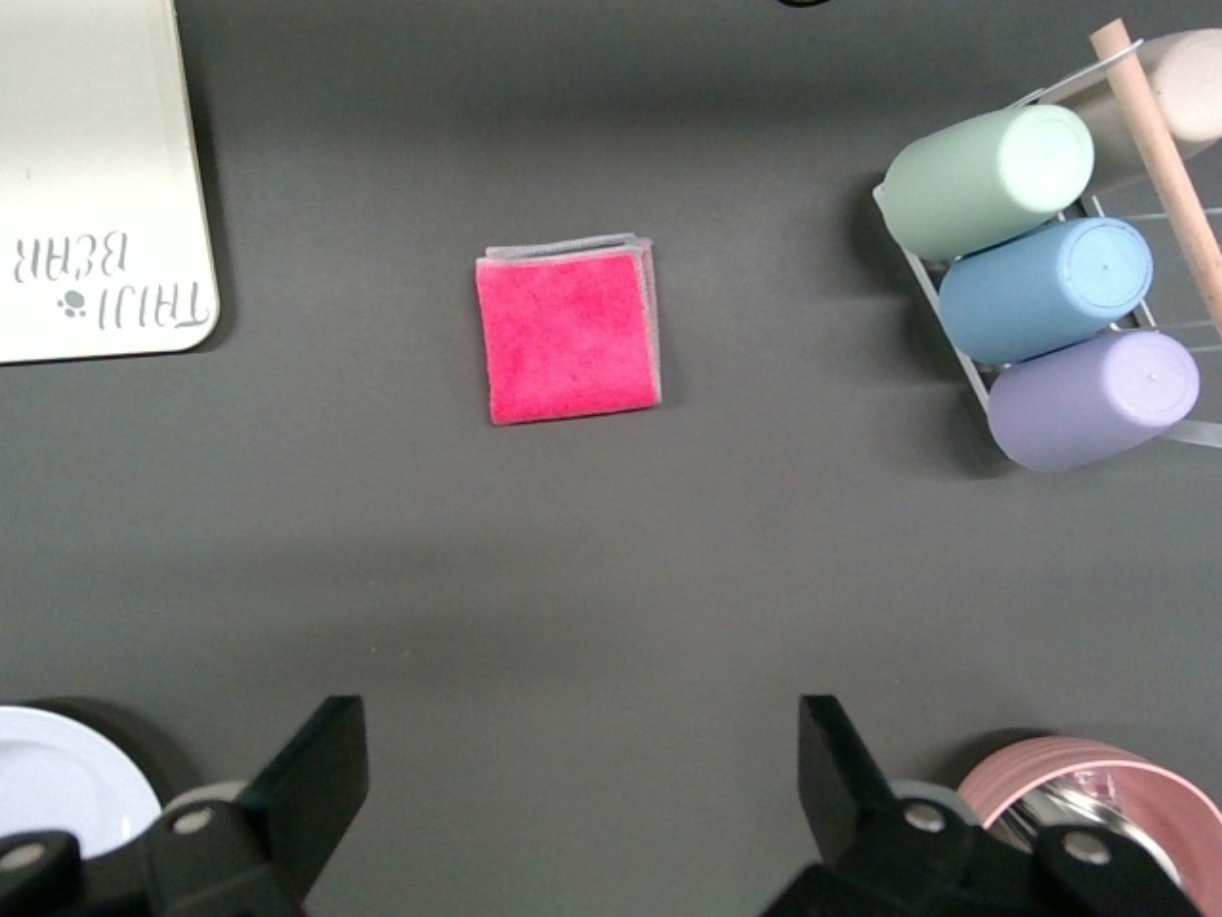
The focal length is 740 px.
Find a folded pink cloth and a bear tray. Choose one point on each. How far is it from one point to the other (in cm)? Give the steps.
Folded pink cloth: pixel (568, 339), depth ≈ 51.0 cm
Bear tray: pixel (86, 172), depth ≈ 50.5 cm
Gap in the image plane ≈ 35.1 cm
Depth gap = 51.0 - 50.5 = 0.5 cm
Straight-line distance = √(gap in the image plane² + depth gap²) = √(35.1² + 0.5²) = 35.1 cm
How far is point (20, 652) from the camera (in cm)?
56.0
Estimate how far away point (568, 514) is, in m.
0.545
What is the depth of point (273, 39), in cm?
49.4
